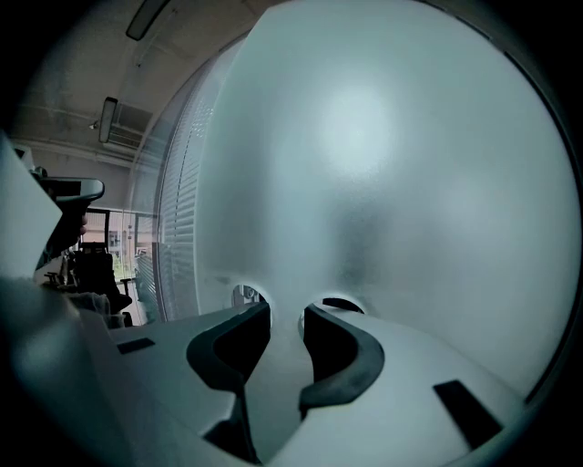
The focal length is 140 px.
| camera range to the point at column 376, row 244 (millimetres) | 122 |
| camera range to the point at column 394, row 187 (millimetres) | 116 |
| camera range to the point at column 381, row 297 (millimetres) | 119 |
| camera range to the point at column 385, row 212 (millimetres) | 119 |
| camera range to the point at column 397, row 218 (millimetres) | 115 |
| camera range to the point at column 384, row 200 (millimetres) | 119 |
